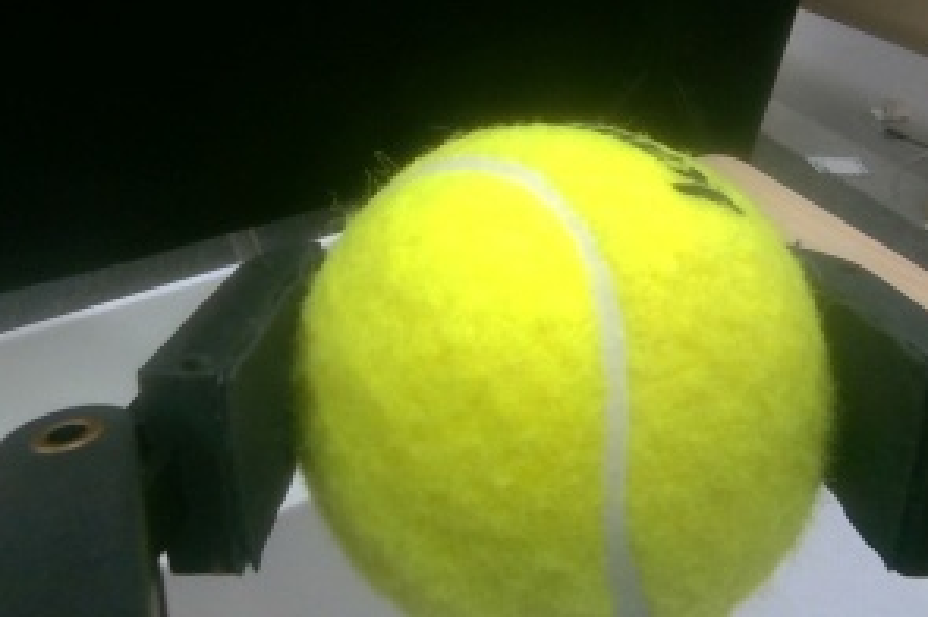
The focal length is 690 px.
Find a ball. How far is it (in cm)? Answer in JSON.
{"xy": [564, 376], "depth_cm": 6.7}
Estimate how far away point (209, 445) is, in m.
0.07
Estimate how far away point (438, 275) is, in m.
0.07
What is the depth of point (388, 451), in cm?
7.3
